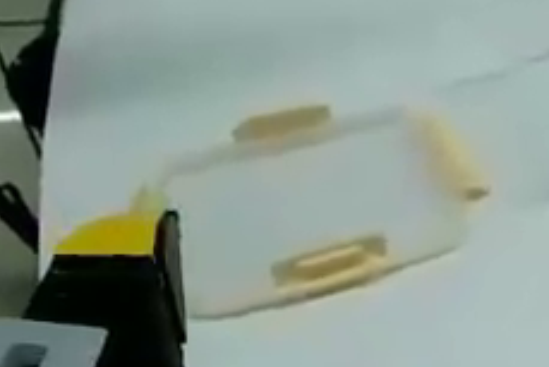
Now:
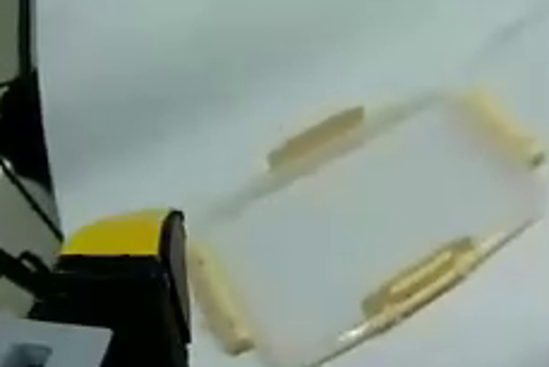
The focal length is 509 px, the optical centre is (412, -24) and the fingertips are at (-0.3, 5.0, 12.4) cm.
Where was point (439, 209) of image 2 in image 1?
[371, 214]
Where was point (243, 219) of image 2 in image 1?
[201, 176]
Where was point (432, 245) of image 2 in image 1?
[348, 237]
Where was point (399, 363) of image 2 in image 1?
[292, 337]
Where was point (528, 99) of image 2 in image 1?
[485, 138]
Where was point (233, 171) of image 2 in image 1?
[203, 137]
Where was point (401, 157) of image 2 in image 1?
[354, 160]
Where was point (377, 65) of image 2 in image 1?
[356, 78]
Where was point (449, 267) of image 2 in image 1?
[357, 262]
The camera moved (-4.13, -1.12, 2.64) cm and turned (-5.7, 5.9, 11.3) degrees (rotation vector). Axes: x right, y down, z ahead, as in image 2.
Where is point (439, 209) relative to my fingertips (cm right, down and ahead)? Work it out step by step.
Match in image 1: (371, 214)
Lens distortion: noticeable, but triangulation still works here
With the camera's turn undone = (371, 214) rotated by (5.7, -5.9, -11.3) degrees = (362, 165)
Shift in x = 362 − 439 = -77 px
Pixels from centre = 362 − 412 = -50 px
Depth = (focal length × move right − pixels from centre × move ahead) ÷ shift = (509 × (-4.13) − (-50) × 2.64) ÷ (-77) = (-2102.17 − (-132)) ÷ (-77) = -1970.17 ÷ (-77) = 25.6 cm
Right of the camera ≈ 1.5 cm
Down from the camera ≈ 12.7 cm
Offset = (right, down, depth) − fingertips = (1.5, 12.7, 25.6) − (-0.3, 5.0, 12.4) = (1.8, 7.7, 13.2) cm
Between the fingers? no
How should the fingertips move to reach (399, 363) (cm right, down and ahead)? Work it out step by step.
Match in image 1: (292, 337)
Lens distortion: too large to triangulate
Estimated depth ≈ 19.1 cm
Right of the camera ≈ -0.6 cm
Down from the camera ≈ 18.5 cm
Offset = (right, down, depth) − fingertips = (-0.6, 18.5, 19.1) − (-0.3, 5.0, 12.4) = (-0.3, 13.5, 6.7) cm
Between the fingers? no
